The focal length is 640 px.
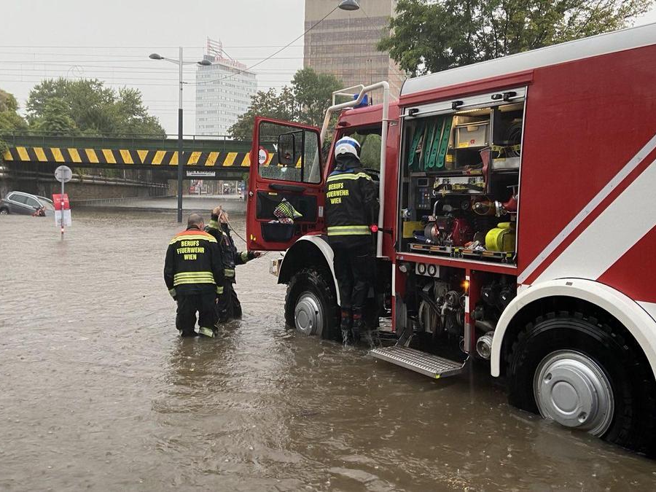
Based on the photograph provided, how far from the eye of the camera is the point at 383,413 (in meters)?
4.87

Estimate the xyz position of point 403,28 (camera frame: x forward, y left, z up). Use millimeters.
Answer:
(20098, -2345, 6773)

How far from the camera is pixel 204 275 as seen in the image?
23.3ft

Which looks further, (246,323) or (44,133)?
(44,133)

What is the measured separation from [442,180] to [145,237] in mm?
16864

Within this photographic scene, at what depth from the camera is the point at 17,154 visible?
37.9 meters

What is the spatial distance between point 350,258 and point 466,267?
1439 mm

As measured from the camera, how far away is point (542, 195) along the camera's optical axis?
4467 millimetres

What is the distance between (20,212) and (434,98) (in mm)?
29752

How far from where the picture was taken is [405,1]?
20.4 meters

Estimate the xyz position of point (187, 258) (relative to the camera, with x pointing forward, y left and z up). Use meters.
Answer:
(7.10, 1.57, -0.14)

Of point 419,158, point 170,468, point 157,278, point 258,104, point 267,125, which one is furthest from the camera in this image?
point 258,104

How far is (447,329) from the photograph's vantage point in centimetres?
559

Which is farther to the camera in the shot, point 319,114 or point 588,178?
point 319,114

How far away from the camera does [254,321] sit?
8.37m

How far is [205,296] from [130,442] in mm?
3071

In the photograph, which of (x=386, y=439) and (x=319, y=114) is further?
(x=319, y=114)

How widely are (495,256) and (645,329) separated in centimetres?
133

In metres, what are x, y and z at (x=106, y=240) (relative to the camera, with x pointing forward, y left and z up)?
(19.35, 6.77, 0.18)

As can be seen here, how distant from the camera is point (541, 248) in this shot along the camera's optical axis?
4.46 meters

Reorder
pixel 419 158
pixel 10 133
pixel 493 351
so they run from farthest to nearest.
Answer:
pixel 10 133, pixel 419 158, pixel 493 351

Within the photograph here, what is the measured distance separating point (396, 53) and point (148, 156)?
21.4 metres

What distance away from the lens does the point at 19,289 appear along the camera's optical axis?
10124 millimetres
